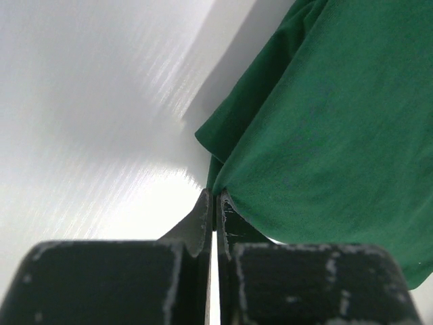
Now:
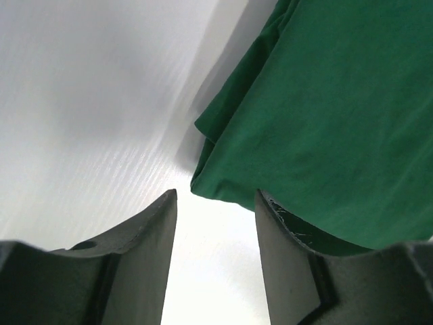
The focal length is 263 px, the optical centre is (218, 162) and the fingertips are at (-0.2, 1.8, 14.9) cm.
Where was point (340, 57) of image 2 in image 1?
[375, 59]
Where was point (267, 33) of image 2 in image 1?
[290, 26]
